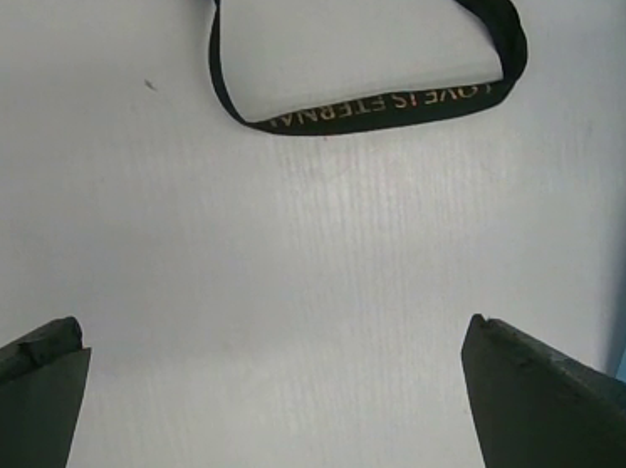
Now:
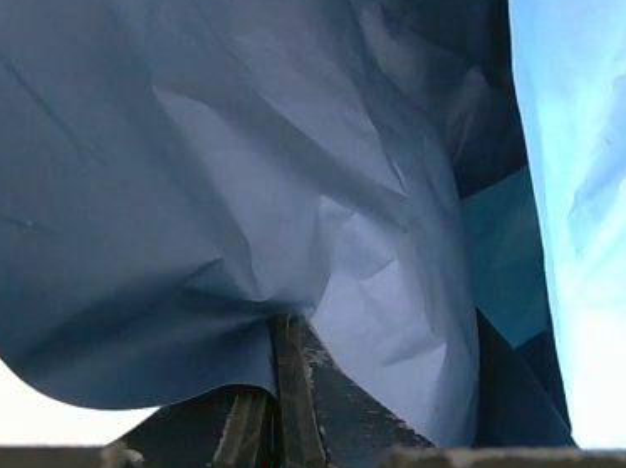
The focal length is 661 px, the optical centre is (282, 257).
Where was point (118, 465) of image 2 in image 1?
on the gripper
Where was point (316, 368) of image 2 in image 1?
on the gripper
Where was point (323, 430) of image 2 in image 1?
on the gripper
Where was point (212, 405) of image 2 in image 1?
on the gripper
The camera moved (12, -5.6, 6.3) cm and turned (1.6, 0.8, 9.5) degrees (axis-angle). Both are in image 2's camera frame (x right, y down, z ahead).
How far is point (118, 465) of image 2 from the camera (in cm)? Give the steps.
In image 1: it moves with the camera, so can't triangulate
Depth by eye ≈ 3.8 cm
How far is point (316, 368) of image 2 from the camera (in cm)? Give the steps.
In image 1: it moves with the camera, so can't triangulate
Depth by eye ≈ 10.9 cm
